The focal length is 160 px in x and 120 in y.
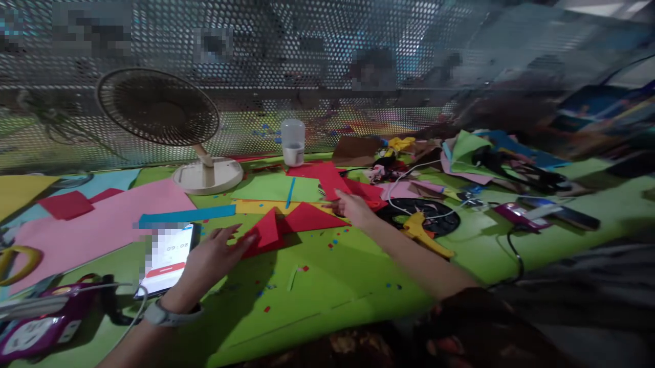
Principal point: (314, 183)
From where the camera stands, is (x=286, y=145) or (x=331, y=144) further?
(x=331, y=144)

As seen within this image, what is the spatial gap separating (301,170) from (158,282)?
1.501 ft

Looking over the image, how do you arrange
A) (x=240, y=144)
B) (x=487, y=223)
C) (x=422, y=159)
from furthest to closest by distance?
1. (x=240, y=144)
2. (x=422, y=159)
3. (x=487, y=223)

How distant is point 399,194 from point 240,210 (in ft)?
1.537

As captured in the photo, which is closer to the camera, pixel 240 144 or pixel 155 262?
pixel 155 262

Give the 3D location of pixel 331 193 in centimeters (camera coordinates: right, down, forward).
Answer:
(4.4, 3.3, 40.9)

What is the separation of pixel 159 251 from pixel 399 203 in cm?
58.7

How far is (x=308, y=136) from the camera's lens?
76.2 cm

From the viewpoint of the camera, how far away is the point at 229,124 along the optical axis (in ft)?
2.703

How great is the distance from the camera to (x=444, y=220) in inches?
17.23

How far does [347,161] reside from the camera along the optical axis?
62.4cm

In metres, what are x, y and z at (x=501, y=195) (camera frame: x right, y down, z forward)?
(0.613, 0.050, 0.530)

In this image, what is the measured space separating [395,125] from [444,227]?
2.416ft

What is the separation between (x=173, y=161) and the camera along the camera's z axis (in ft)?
1.804

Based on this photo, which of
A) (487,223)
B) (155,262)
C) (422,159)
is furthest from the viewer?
(422,159)

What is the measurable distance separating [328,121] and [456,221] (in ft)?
2.708

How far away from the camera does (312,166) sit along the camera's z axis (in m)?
0.574

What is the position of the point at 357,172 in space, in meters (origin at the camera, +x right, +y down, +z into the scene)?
(0.155, -0.054, 0.586)

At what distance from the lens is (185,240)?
35.2cm

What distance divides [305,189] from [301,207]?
3.57 inches

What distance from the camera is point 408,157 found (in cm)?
67.6

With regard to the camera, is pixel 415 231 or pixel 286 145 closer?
pixel 415 231

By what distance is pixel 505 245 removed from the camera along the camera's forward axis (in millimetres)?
390
